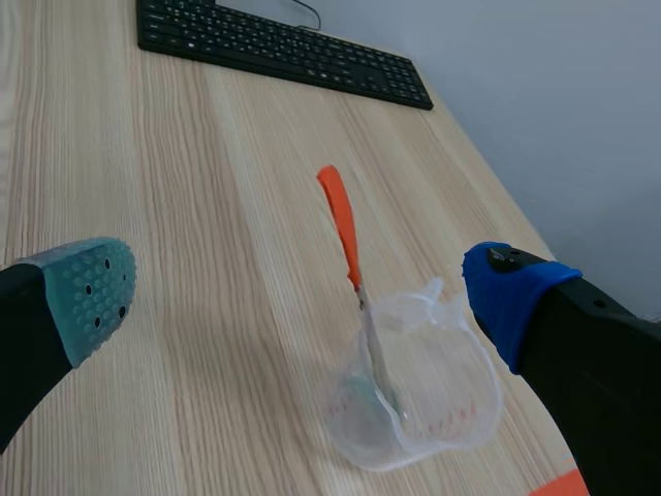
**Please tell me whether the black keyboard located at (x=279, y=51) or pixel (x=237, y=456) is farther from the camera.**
The black keyboard located at (x=279, y=51)

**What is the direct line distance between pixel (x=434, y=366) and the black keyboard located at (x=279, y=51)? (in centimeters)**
44.1 cm

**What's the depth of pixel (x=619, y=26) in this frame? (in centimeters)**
60.0 cm

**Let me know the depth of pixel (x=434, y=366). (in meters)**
0.276 m

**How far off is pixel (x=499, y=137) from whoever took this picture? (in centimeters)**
75.7 cm

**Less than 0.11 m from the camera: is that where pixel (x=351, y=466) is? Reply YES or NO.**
NO

